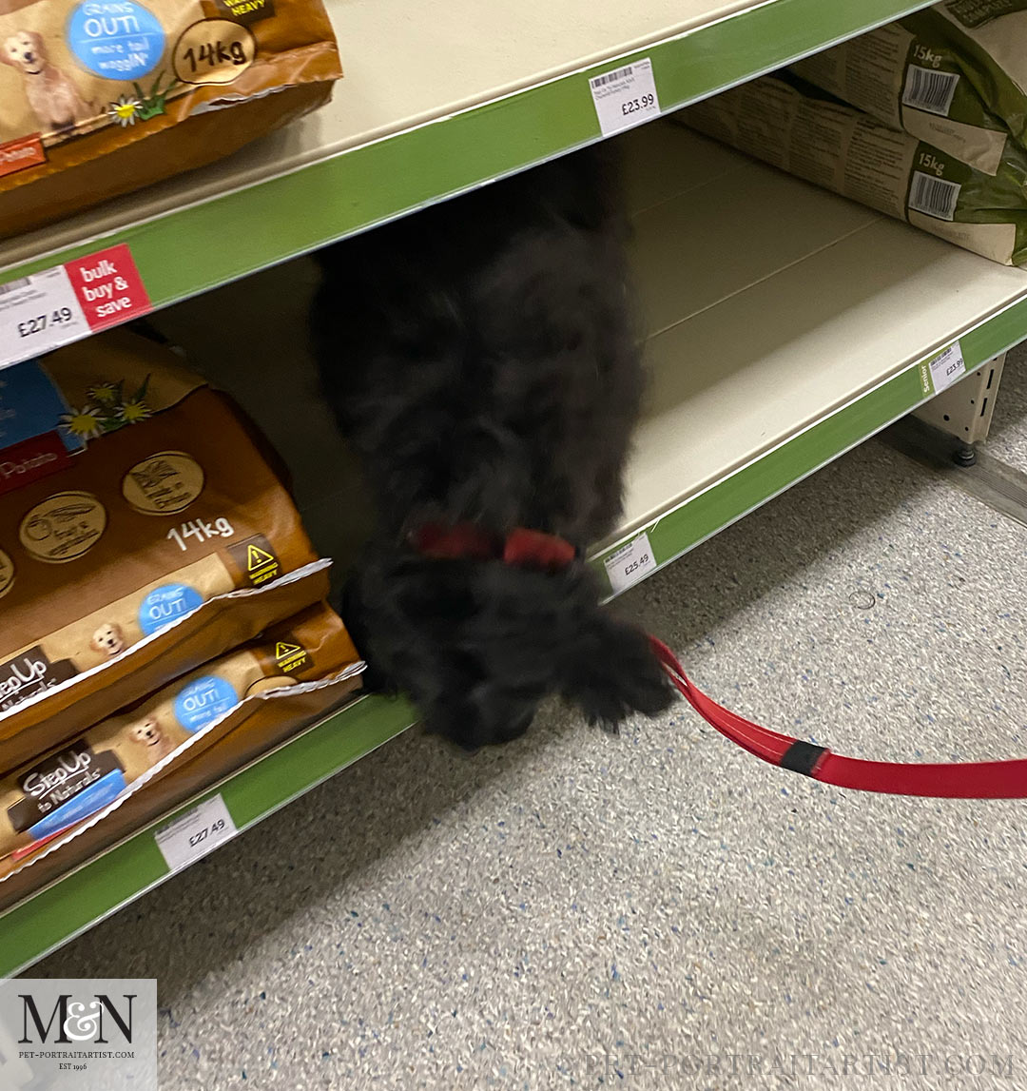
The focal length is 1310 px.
| the white price tag at (x=195, y=832) distance from viewpoint | 1.066 m |
| 3D dist the black dog at (x=492, y=445) to the red dog collar at (x=494, y=547) | 0.086 m |
| measured depth of the red dog collar | 1.021 m |
| the black dog depth estimate | 0.981 m |
| camera-to-surface at (x=1016, y=898) distance | 1.261 m |
| estimated depth of the surface at (x=960, y=654) | 1.476 m |
| the surface at (x=714, y=373) camera range | 1.443 m |
